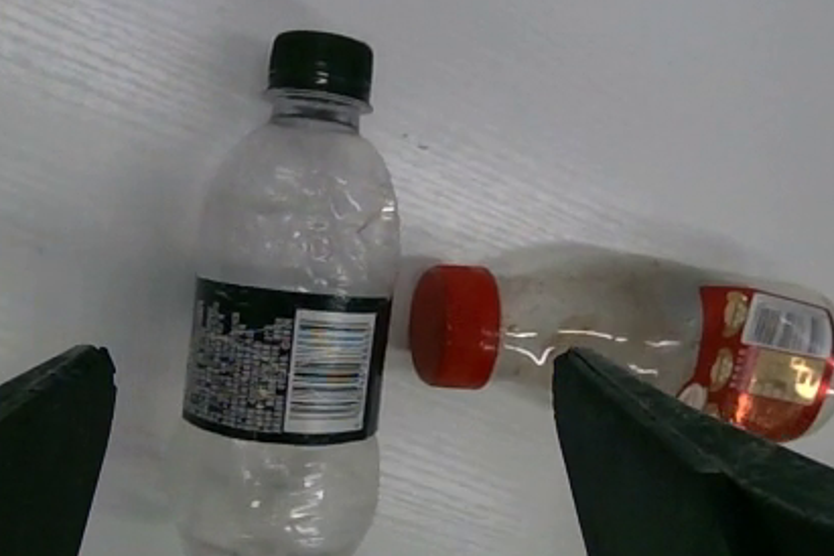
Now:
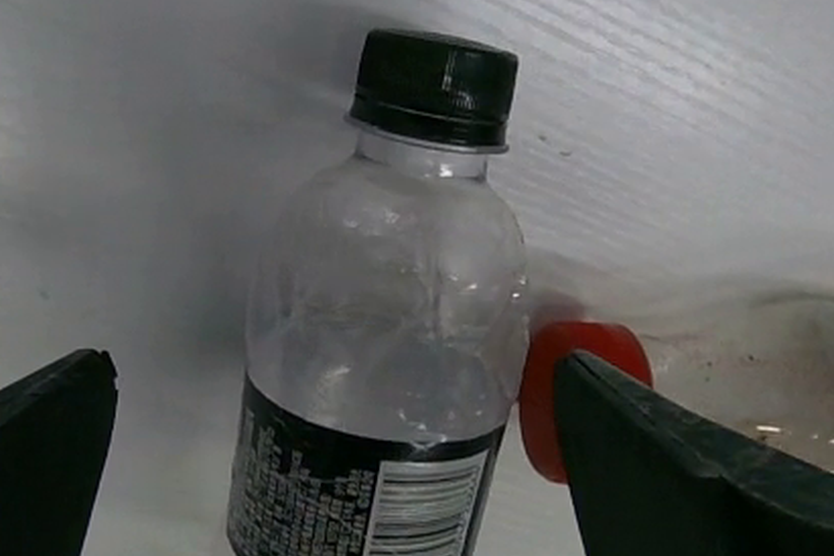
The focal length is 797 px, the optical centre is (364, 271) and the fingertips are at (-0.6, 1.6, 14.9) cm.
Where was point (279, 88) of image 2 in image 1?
[213, 100]
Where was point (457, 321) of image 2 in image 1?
[346, 215]
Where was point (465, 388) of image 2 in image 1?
[354, 259]
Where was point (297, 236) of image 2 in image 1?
[233, 169]
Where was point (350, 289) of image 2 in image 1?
[271, 195]
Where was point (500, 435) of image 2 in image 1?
[386, 310]
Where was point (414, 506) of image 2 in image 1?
[324, 349]
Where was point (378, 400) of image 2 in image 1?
[292, 264]
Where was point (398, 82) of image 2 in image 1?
[296, 60]
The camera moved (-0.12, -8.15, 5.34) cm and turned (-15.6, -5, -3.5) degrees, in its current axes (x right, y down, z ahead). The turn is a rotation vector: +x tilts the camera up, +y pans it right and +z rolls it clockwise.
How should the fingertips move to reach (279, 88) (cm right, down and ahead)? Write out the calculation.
Same point in image 1: (213, 100)
Lens distortion: small
With the camera's turn undone = (213, 100) rotated by (15.6, 5, 3.5) degrees = (291, -152)
Parallax in y = -152 − 88 = -240 px
Pixels from centre = -152 − 271 = -423 px
Depth = (focal length × move down − pixels from centre × move ahead) / parallax = (797 × (-8.15) − (-423) × 5.34) / (-240) = (-6495.55 − (-2258.82)) / (-240) = -4236.73 / (-240) = 17.7 cm
Right of the camera = (x − centre x) × depth / focal length = (279 − 364) × 17.7 / 797 = -1.9 cm
Down from the camera = (y − centre y) × depth / focal length = (88 − 271) × 17.7 / 797 = -4.1 cm
From the fingertips = (right, down, depth) − fingertips = (-1.9, -4.1, 17.7) − (-0.6, 1.6, 14.9) = (-1.3, -5.7, 2.8) cm
Would the fingertips close on that exact spot? no
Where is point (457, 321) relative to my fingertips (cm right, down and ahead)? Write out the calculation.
Same point in image 1: (346, 215)
Lens distortion: small
With the camera's turn undone = (346, 215) rotated by (15.6, 5, 3.5) degrees = (428, -12)
Parallax in y = -12 − 321 = -333 px
Pixels from centre = -12 − 271 = -283 px
Depth = (focal length × move down − pixels from centre × move ahead) / parallax = (797 × (-8.15) − (-283) × 5.34) / (-333) = (-6495.55 − (-1511.22)) / (-333) = -4984.33 / (-333) = 15.0 cm
Right of the camera = (x − centre x) × depth / focal length = (457 − 364) × 15.0 / 797 = 1.8 cm
Down from the camera = (y − centre y) × depth / focal length = (321 − 271) × 15.0 / 797 = 0.9 cm
From the fingertips = (right, down, depth) − fingertips = (1.8, 0.9, 15.0) − (-0.6, 1.6, 14.9) = (2.4, -0.7, 0.1) cm
Would the fingertips close on that exact spot? maybe
